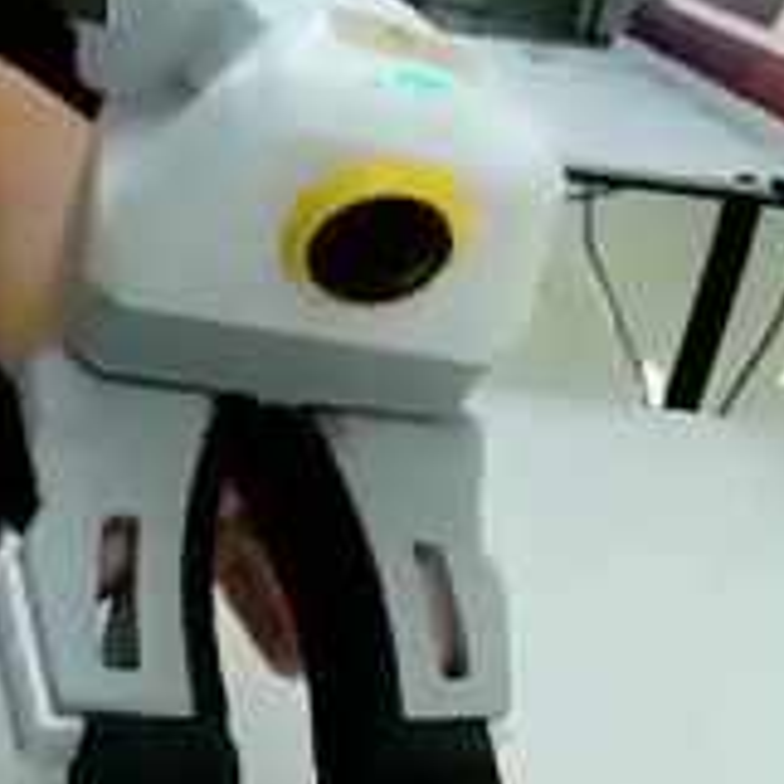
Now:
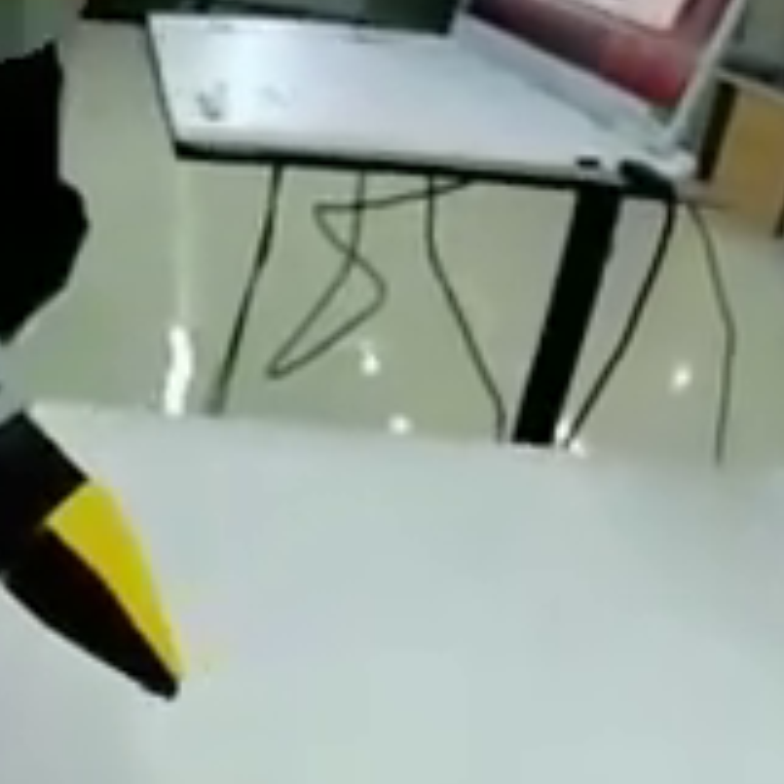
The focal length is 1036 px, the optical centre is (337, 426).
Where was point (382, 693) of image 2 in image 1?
[595, 601]
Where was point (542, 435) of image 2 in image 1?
[688, 413]
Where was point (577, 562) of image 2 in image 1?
[735, 511]
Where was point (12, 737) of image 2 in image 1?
hidden
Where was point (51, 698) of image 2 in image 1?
hidden
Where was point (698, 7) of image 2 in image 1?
out of view
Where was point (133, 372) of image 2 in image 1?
hidden
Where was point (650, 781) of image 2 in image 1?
out of view
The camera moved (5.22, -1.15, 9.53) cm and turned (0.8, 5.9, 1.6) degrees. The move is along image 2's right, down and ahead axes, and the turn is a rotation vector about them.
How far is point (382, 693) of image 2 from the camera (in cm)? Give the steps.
Same point in image 1: (595, 601)
Lens distortion: too large to triangulate
Depth ~ 33.6 cm
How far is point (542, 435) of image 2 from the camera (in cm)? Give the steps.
Same point in image 1: (688, 413)
Lens distortion: too large to triangulate
Depth ~ 78.0 cm
